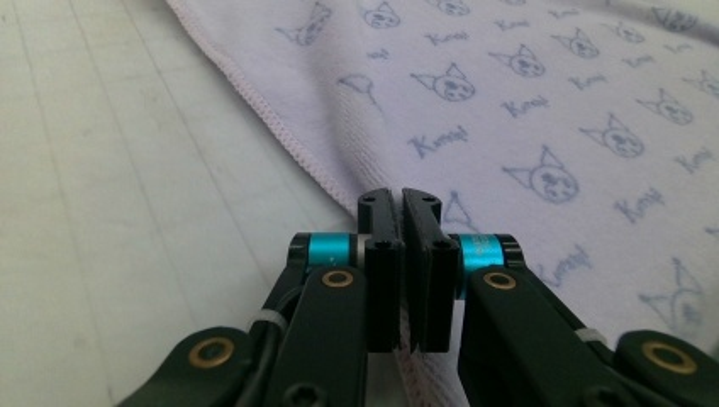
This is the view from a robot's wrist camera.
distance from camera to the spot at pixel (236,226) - 110 millimetres
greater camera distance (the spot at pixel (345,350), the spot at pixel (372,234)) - the spot at pixel (372,234)
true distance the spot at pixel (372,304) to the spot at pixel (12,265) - 91 millimetres
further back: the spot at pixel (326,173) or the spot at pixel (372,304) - the spot at pixel (326,173)
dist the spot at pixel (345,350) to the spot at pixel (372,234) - 32 millimetres
